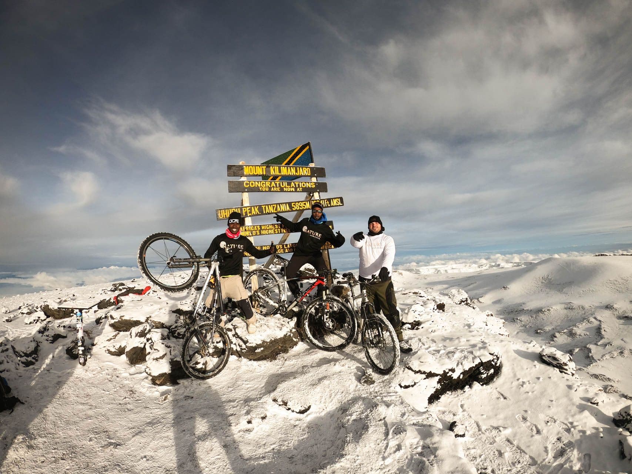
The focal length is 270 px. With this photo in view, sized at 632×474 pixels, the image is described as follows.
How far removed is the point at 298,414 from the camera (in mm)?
4598

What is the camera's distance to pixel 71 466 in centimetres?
368

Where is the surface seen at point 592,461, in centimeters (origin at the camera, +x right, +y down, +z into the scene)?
(451, 365, 434)

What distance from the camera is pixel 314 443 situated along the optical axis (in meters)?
4.04

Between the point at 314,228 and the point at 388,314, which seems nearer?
the point at 388,314

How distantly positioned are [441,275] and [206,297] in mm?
24884

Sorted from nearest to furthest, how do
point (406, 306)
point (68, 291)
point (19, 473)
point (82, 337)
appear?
point (19, 473)
point (82, 337)
point (406, 306)
point (68, 291)

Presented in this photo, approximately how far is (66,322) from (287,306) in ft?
20.7

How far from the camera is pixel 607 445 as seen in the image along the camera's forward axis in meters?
4.59

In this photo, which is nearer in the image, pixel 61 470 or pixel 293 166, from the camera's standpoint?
pixel 61 470

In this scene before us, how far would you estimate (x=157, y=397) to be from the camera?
526 cm

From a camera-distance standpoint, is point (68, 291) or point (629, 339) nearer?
point (629, 339)

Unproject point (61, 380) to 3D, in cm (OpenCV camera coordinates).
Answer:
(-531, 300, 556)

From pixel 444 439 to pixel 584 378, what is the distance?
522cm

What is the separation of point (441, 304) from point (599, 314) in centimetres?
990

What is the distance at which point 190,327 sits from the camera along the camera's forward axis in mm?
5539

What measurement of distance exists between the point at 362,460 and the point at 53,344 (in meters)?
7.94

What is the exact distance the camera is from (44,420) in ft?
14.8

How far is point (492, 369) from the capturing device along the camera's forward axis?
5809 mm

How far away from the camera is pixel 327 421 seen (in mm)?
4418

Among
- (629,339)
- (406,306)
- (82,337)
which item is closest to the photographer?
(82,337)

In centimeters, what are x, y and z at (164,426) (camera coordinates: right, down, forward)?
(-251, 314, 441)

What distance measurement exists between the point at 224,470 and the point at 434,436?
2960 millimetres
